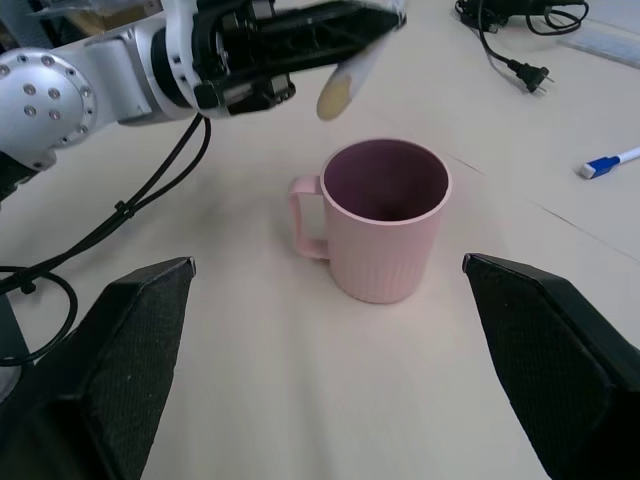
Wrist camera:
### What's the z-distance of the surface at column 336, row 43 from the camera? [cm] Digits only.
19.3

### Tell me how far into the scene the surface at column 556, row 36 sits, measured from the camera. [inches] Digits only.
21.2

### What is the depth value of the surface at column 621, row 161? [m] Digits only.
0.368

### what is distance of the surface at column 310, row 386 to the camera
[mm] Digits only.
262

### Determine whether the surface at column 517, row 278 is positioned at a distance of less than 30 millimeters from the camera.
no

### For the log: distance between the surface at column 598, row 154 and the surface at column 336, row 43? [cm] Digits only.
33.0

